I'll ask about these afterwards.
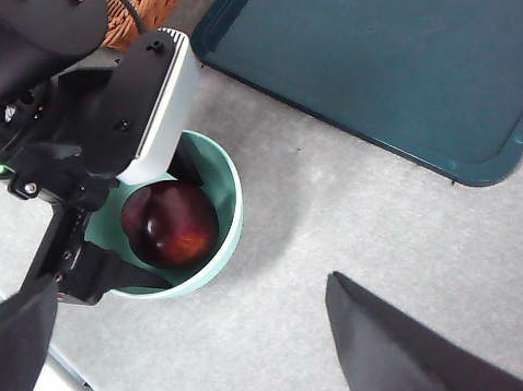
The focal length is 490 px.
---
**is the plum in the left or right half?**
left

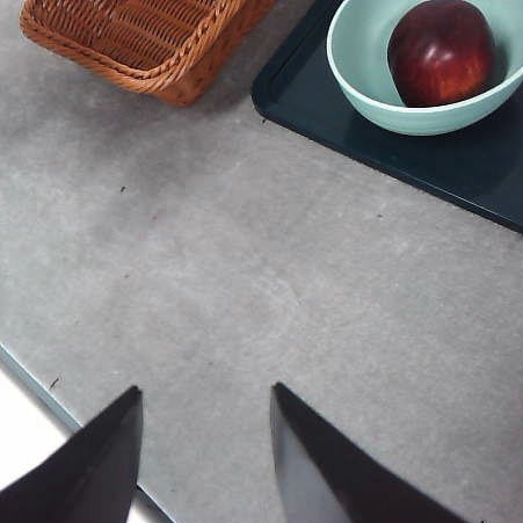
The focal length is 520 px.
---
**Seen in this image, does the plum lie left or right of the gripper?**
right

